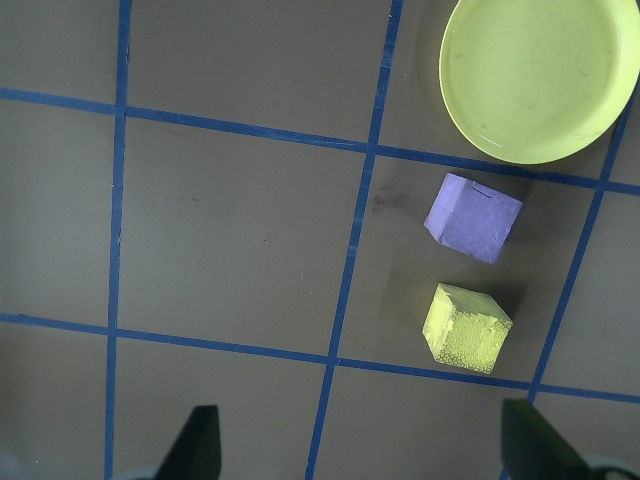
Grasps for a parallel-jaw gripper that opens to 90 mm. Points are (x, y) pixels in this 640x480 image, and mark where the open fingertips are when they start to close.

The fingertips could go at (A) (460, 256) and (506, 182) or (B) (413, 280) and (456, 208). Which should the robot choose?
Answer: A

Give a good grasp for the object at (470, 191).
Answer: [[463, 256], [474, 169]]

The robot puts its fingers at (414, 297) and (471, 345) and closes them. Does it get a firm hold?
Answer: No

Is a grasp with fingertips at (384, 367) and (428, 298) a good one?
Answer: No

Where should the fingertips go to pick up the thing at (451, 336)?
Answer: [[427, 350], [503, 304]]

